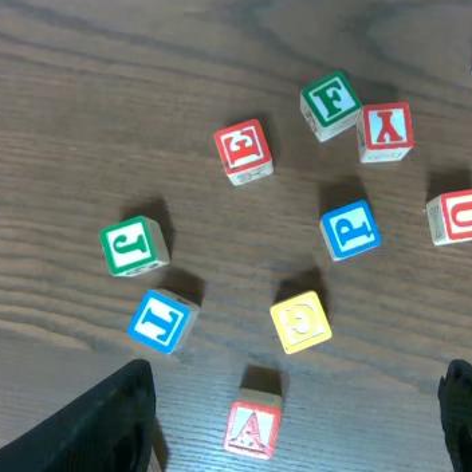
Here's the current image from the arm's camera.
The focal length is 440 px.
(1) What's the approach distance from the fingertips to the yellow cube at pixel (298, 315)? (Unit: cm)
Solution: ~14.3cm
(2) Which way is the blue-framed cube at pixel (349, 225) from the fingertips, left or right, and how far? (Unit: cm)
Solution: 3.4cm to the right
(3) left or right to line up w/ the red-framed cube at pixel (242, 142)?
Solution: Left
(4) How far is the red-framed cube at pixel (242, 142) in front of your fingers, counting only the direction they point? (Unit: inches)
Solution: ~7.9in
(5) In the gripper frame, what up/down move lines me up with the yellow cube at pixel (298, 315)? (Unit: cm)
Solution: 8.9cm down
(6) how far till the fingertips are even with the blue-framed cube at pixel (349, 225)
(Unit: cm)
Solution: ~17.3cm
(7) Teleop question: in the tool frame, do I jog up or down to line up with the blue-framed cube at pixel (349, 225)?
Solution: Down
